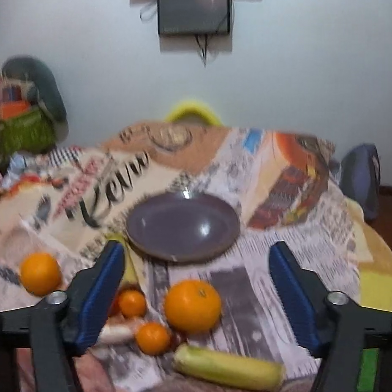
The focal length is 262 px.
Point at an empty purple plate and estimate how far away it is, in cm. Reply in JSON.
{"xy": [183, 228], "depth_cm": 43.8}
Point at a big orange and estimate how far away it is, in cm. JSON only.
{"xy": [193, 306], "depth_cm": 25.4}
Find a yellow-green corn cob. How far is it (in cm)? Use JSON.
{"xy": [228, 367], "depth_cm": 20.1}
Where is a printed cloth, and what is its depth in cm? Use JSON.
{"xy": [300, 198], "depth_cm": 51.7}
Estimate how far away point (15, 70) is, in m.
1.318
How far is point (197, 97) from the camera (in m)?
1.459
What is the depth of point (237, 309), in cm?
29.9
